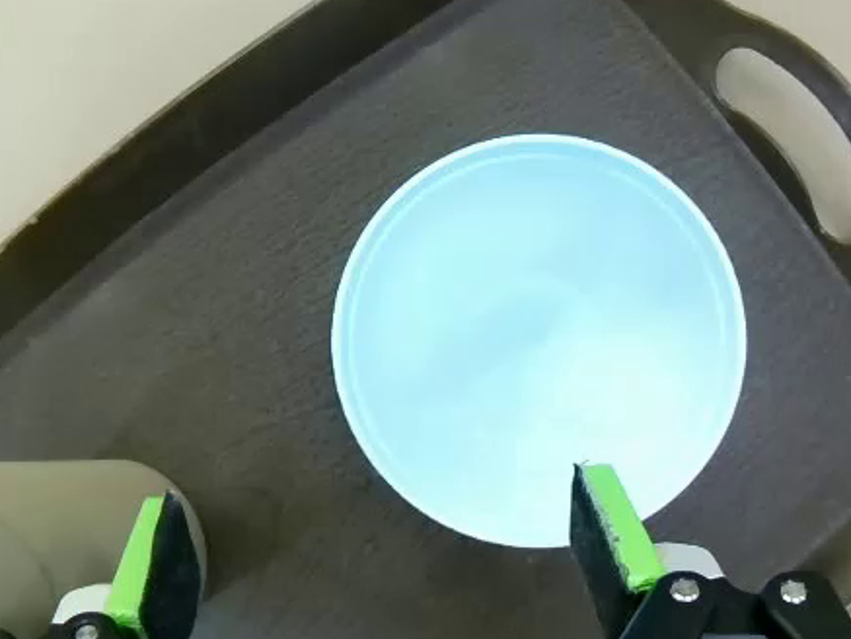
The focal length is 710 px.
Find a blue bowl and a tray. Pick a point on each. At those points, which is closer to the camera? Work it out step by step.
Blue bowl: pixel (538, 314), depth ~ 19.2 cm
Tray: pixel (148, 324), depth ~ 25.1 cm
Compare the depths: 19.2 < 25.1
Closer to the camera: blue bowl
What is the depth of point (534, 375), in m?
0.190
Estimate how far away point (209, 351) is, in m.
0.248
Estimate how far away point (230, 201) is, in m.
0.257
